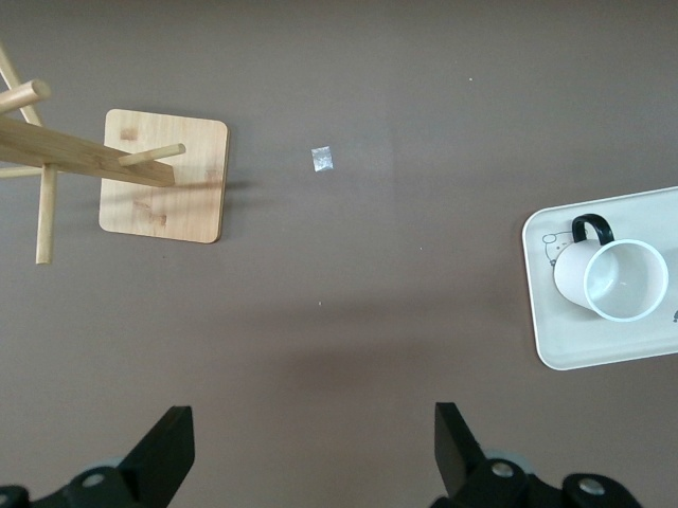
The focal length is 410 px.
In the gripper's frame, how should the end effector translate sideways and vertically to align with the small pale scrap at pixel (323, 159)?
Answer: Left 1.5 centimetres / up 15.8 centimetres
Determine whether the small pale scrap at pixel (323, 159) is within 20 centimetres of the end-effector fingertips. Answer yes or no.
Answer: No
